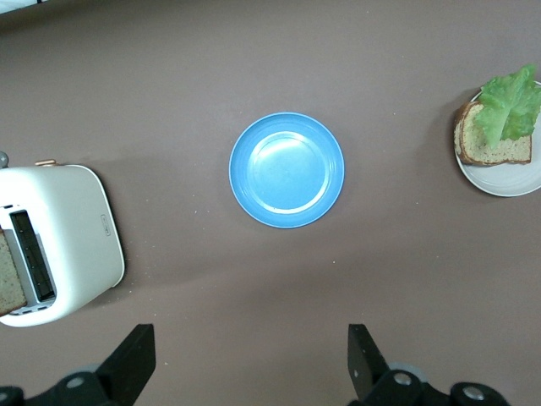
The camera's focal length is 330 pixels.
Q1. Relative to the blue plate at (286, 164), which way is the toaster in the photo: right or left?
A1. left

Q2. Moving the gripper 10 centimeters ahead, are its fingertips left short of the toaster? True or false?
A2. true

